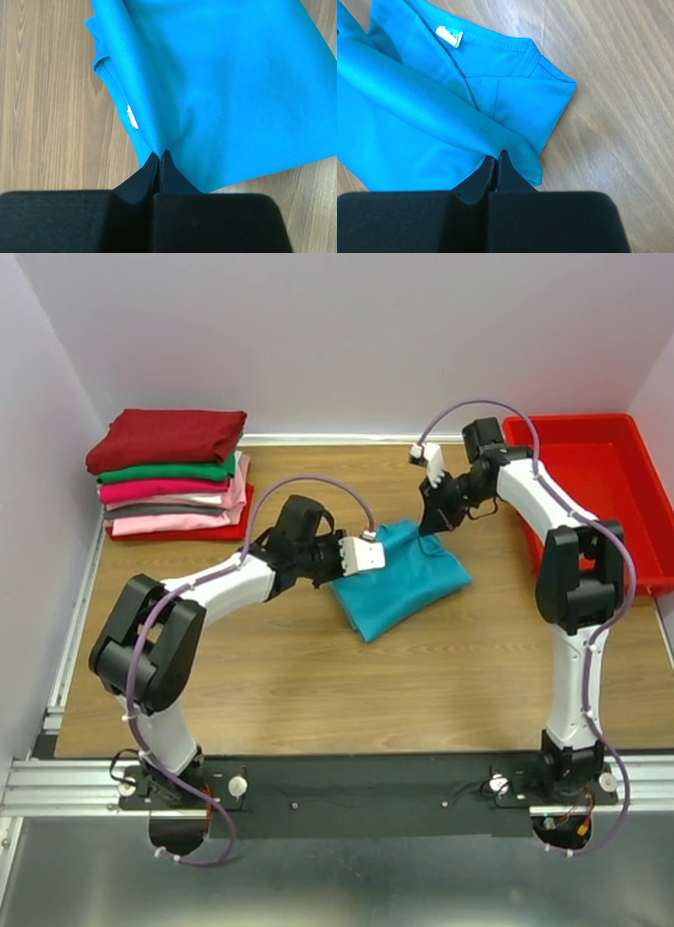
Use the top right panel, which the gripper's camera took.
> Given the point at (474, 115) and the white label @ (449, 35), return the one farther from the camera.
I think the white label @ (449, 35).
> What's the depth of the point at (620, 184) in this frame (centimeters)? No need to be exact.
19cm from the camera.
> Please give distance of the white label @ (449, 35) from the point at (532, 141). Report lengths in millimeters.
Best guess: 131mm.
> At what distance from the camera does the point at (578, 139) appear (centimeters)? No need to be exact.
Close to 20cm.
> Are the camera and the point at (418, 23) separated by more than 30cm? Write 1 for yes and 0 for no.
0
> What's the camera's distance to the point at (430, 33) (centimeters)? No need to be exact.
Roughly 21cm.
